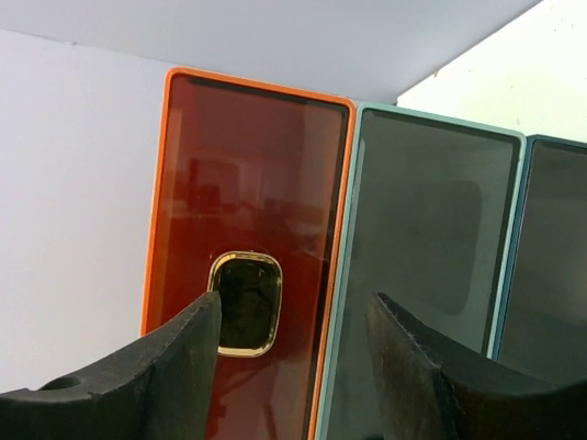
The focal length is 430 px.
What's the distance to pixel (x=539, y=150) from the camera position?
179 mm
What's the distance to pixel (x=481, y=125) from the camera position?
173 mm
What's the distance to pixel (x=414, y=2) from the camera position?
341 mm
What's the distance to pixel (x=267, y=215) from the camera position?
157 mm
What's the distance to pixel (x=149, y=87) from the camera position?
518 mm
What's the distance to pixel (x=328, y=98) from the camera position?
159 mm
